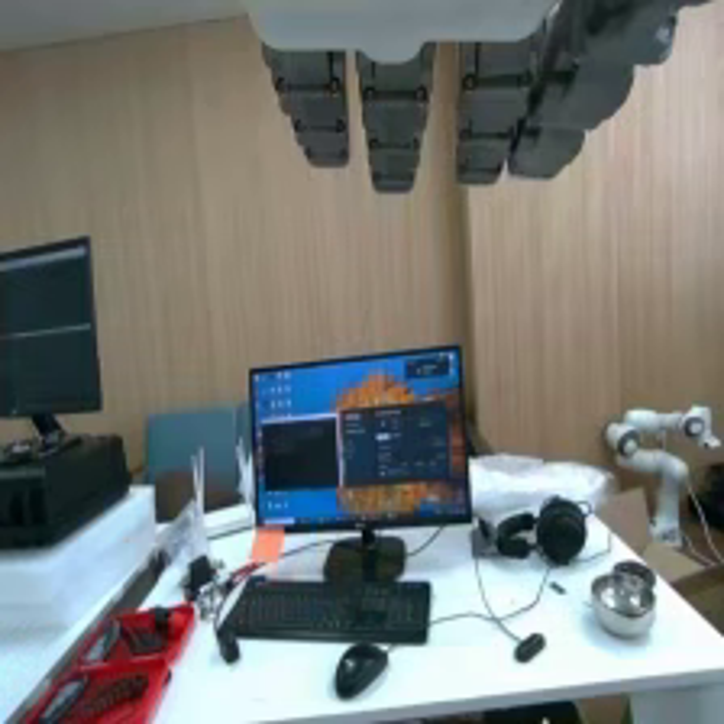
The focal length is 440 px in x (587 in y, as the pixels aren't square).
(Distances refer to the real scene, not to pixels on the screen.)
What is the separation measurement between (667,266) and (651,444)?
82.9cm

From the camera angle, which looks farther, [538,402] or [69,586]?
[538,402]

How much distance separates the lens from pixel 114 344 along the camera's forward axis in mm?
2881

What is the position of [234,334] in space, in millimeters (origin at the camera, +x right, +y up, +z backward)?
(-859, 127, -2873)

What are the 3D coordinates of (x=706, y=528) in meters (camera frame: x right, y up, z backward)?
(2.024, -0.755, -2.618)

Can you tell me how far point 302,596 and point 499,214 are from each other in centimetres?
209.0

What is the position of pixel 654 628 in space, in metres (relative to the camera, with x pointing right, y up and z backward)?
(0.536, -0.377, -0.819)

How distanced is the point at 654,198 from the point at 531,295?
0.901 meters

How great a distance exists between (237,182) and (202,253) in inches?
16.23

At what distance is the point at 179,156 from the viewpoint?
9.205ft

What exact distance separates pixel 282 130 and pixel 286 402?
6.678ft

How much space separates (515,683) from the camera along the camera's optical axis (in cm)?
75.0

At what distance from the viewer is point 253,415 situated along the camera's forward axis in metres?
1.166

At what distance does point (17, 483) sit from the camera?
1.029 meters

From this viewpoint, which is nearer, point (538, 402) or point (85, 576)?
point (85, 576)

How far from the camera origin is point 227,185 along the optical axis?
281.3 centimetres

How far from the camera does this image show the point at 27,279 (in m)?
1.142

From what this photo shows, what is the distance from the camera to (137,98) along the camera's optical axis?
2.789 metres

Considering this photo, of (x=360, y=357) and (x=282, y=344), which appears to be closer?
(x=360, y=357)

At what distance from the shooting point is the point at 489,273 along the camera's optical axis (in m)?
2.592

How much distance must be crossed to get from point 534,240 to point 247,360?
6.105ft
